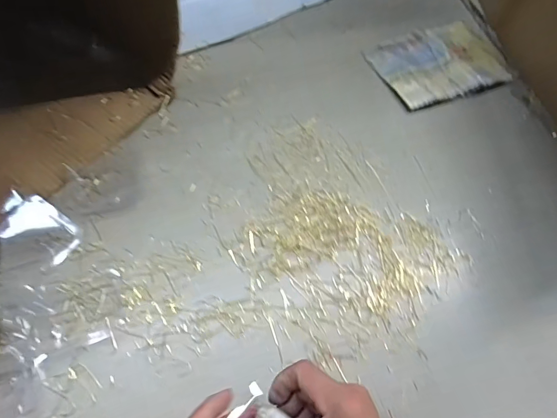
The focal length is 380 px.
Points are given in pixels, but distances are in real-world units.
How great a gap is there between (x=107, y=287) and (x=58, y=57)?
12.65 inches

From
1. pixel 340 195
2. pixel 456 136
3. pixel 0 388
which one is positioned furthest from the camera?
pixel 456 136

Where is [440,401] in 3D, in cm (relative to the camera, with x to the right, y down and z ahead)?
(15.8, 18.9, 37.1)

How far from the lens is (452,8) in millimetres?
671

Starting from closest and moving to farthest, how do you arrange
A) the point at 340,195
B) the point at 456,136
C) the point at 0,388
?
the point at 0,388, the point at 340,195, the point at 456,136

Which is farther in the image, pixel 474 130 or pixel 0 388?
pixel 474 130

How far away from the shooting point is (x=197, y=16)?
61.9cm

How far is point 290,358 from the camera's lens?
14.69 inches

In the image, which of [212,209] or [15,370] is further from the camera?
[212,209]

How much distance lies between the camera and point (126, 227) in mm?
439

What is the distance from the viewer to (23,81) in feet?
1.661

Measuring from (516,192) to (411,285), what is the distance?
0.690 feet

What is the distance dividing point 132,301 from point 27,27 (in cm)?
38.3

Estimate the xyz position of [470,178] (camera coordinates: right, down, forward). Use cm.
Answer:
(24.1, -3.7, 49.0)

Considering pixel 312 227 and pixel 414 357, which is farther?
pixel 312 227

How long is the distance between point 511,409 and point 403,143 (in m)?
0.327

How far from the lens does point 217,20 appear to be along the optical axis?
63.0 centimetres

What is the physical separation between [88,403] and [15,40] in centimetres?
45.3

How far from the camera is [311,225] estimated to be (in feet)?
1.470

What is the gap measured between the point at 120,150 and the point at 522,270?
510 mm

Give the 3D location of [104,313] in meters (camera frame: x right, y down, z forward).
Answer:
(-0.180, 0.108, 0.387)

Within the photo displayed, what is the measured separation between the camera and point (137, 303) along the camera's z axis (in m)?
0.394

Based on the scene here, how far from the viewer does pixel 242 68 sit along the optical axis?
575mm
